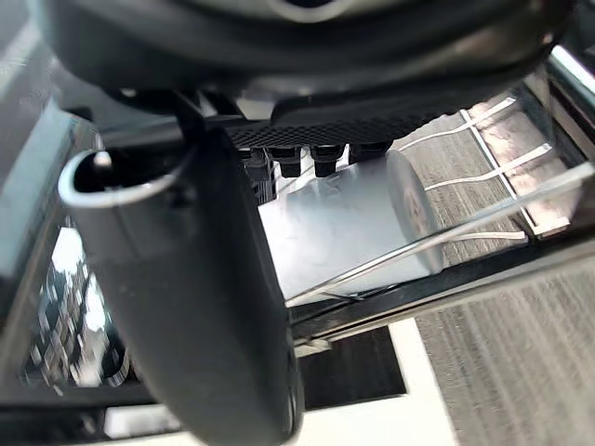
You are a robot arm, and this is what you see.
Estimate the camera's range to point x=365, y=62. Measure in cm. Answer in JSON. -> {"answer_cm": 4.9}
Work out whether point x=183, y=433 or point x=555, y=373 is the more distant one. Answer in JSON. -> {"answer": "point x=555, y=373"}
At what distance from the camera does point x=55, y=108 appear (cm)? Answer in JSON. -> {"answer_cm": 24.9}
